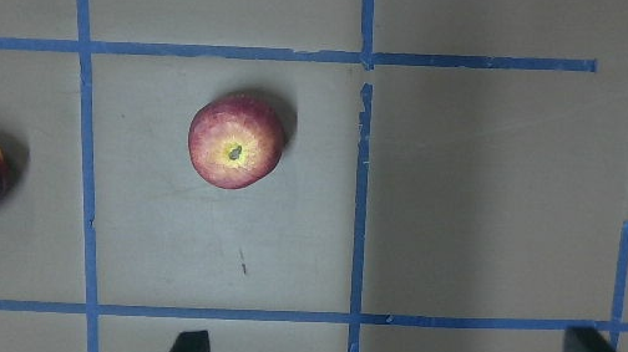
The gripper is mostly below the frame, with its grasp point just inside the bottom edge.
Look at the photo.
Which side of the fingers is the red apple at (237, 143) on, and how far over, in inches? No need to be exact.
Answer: left 4
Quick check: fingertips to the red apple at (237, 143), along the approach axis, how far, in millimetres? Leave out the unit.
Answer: 283
